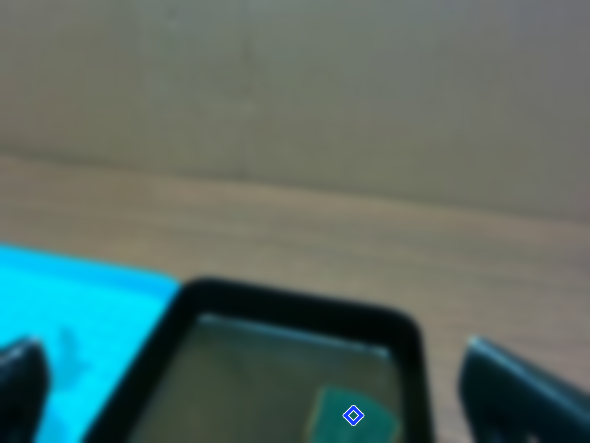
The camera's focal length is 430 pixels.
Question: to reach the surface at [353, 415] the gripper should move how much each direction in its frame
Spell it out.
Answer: Right six centimetres; down fifteen centimetres; forward eleven centimetres.

